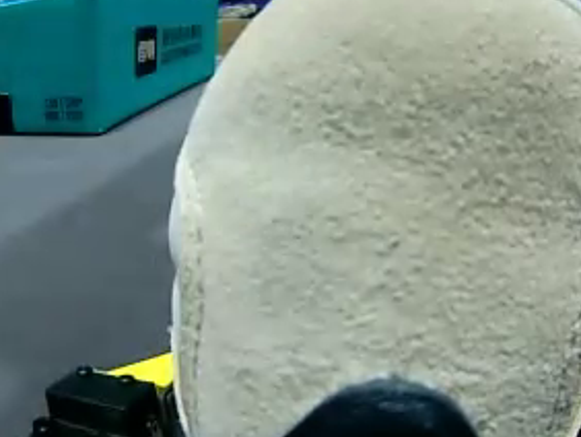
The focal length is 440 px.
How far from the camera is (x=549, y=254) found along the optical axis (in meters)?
0.048

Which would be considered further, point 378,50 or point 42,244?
point 42,244

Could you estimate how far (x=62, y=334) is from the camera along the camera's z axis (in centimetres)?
15.6

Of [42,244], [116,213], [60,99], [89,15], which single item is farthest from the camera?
[60,99]

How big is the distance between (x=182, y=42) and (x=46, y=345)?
1.607 ft

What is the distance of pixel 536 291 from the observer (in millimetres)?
49

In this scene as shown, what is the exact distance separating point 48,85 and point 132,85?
0.098 metres

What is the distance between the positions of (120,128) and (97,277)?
0.264 meters

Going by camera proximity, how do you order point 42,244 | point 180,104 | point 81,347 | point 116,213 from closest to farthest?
point 81,347 < point 42,244 < point 116,213 < point 180,104

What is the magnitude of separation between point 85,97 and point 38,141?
0.227ft

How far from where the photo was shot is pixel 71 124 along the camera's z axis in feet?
1.285

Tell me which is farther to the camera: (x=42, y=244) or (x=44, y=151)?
(x=44, y=151)

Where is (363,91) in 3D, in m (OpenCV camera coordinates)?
(0.009, -0.016, 0.052)

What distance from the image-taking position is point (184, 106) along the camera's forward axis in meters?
0.503

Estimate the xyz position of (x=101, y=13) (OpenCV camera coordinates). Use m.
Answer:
(-0.187, -0.184, 0.351)

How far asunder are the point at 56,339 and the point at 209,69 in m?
0.589

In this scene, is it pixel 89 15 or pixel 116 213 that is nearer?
pixel 116 213

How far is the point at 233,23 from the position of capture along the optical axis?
2.954 meters

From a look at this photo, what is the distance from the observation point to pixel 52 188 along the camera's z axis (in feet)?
0.930

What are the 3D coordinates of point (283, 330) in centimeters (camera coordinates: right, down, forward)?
(-0.1, 1.4, 5.5)

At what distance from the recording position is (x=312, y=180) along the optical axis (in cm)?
5.4

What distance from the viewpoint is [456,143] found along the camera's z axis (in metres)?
0.049
